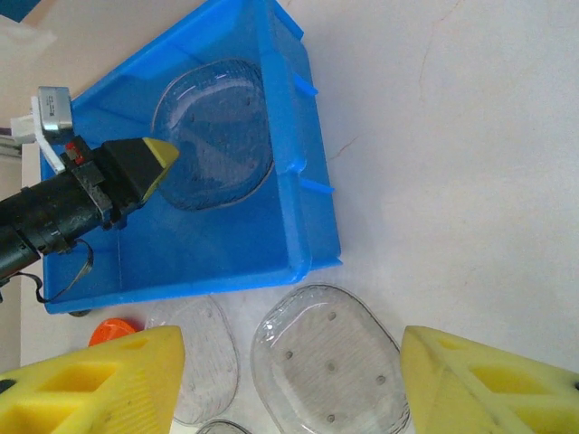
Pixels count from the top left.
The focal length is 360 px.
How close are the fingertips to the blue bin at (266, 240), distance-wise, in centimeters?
Looks like 27.1 cm.
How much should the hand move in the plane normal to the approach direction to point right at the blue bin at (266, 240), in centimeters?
Move 2.6 cm to the left and 11.2 cm down.
